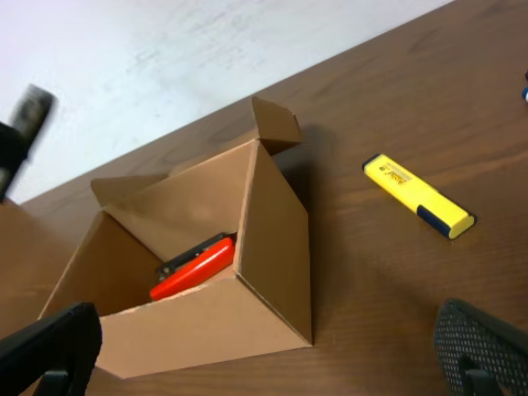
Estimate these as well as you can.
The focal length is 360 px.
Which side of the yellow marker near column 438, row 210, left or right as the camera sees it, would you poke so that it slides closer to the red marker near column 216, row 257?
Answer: right
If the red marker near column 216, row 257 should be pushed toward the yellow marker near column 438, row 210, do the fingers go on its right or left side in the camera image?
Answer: left
